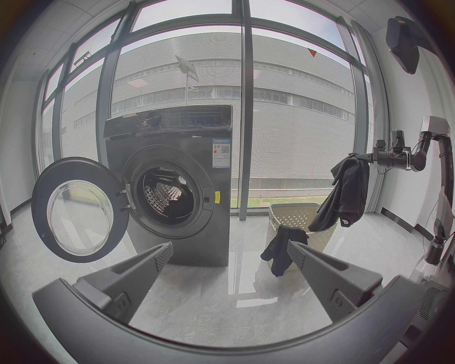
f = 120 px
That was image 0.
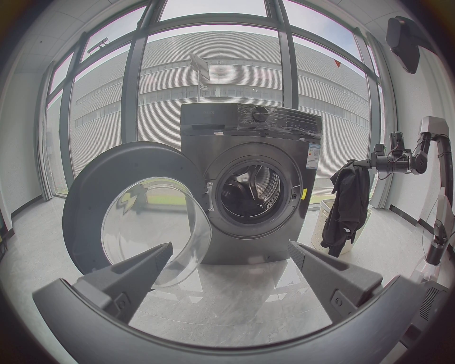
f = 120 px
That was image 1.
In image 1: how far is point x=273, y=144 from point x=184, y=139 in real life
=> They're about 338 mm apart.
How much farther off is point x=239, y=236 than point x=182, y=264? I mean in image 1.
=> Roughly 250 mm farther from the camera.
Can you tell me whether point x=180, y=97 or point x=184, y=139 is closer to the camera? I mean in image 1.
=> Point x=184, y=139 is closest.
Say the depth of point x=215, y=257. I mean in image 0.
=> Its depth is about 611 mm.
